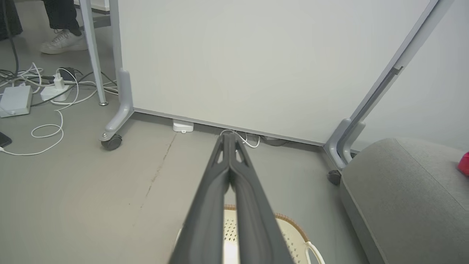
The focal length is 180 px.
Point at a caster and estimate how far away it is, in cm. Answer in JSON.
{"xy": [111, 144], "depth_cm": 65.1}
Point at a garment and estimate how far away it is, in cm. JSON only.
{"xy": [61, 10], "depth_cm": 113.4}
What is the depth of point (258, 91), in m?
0.730
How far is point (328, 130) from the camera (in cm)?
85.0
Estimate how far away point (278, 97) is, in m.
0.745
